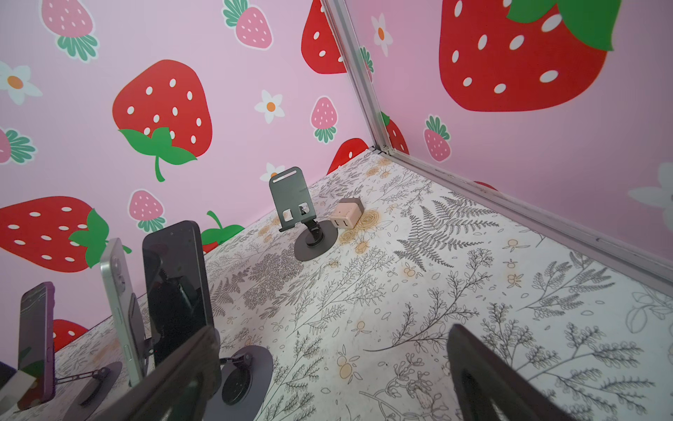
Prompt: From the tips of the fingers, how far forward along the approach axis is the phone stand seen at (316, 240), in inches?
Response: 10.3 in.

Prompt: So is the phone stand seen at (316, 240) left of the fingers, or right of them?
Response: Left.

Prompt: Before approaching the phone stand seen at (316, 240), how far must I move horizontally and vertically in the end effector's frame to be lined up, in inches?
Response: 0.9 in left; 5.4 in down.

